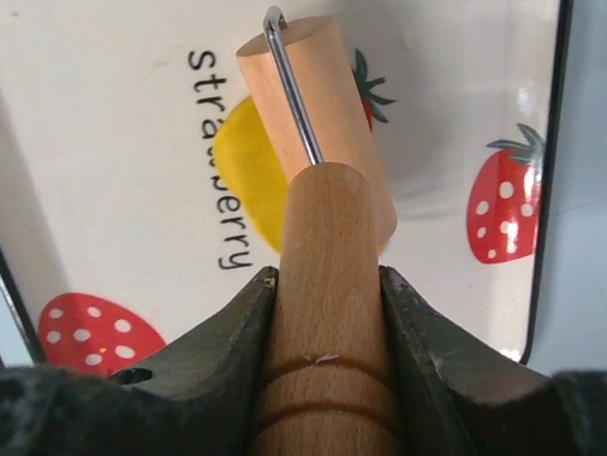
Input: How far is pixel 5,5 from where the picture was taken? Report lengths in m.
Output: 0.200 m
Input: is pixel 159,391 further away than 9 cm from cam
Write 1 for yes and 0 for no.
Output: 0
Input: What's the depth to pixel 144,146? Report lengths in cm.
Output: 23.2 cm
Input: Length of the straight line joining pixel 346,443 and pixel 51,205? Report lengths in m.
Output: 0.197 m
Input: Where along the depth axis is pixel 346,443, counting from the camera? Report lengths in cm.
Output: 8.9 cm
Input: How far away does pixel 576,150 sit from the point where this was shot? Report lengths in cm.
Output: 26.8 cm
